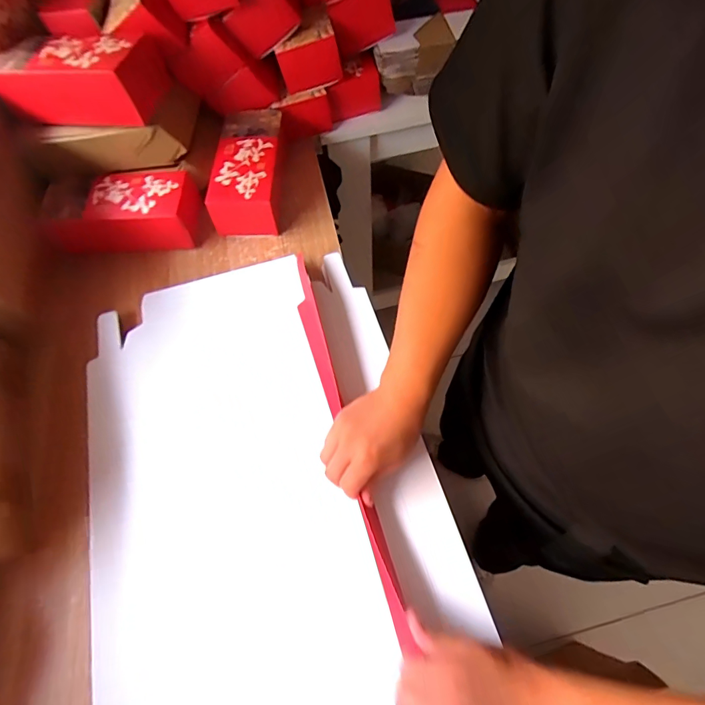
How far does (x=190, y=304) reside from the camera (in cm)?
56.2

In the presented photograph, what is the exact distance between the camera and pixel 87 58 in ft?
1.573

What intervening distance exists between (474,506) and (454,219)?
1.174 m

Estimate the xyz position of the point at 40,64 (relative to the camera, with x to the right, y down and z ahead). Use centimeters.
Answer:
(-35.2, -32.4, 47.2)

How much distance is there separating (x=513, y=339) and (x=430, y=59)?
23.79 inches

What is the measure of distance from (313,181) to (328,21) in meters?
0.214

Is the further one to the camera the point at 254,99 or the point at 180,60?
the point at 254,99

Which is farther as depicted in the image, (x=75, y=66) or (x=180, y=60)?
(x=180, y=60)

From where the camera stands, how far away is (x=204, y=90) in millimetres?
586

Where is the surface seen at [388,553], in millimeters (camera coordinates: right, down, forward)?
(34, 193, 402)

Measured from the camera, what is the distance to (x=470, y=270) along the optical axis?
1.189 ft

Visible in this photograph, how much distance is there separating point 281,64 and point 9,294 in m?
0.482

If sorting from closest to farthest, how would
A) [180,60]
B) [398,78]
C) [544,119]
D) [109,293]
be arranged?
[544,119] → [180,60] → [109,293] → [398,78]

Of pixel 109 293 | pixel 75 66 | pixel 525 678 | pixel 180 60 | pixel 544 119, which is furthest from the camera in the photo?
pixel 109 293

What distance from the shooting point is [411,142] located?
2.657 feet

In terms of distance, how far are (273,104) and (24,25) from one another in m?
0.309

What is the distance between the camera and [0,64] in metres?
0.498

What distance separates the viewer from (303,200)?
658mm

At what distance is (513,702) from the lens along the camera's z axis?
30.6cm

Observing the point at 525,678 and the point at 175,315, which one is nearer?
the point at 525,678

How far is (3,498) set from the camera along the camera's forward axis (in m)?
0.422

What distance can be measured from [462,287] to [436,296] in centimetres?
2.4

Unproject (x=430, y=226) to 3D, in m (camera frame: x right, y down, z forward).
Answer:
(0.065, -0.105, 0.351)
